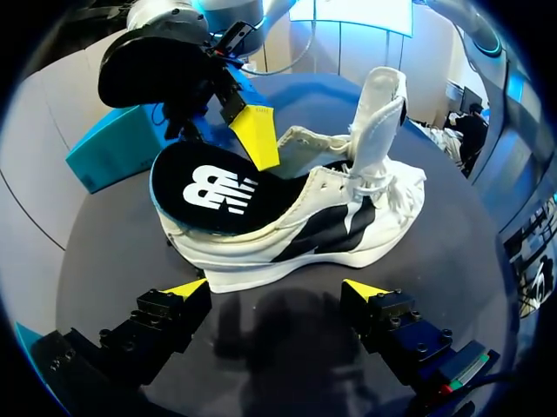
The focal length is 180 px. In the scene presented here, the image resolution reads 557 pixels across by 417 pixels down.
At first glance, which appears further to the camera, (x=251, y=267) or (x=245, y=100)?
(x=251, y=267)

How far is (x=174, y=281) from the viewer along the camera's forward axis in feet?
0.589

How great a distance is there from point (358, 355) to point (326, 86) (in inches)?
29.93

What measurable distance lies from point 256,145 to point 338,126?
32.5cm

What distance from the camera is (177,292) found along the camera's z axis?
0.266ft

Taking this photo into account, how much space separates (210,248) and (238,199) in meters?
0.039

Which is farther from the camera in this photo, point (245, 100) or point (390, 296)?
point (245, 100)

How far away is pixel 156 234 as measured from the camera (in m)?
0.220

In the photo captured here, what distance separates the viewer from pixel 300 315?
15.5cm

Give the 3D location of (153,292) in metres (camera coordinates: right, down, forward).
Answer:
(-0.060, 0.039, 0.069)

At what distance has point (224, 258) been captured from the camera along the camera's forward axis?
0.125 m

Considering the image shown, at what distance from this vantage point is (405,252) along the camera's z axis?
180 millimetres

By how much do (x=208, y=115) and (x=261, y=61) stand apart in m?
1.740

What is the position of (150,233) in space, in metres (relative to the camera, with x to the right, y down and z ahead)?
(-0.185, 0.030, 0.222)

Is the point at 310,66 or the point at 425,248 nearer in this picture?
the point at 425,248

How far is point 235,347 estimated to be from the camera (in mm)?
138

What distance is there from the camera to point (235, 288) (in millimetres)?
166
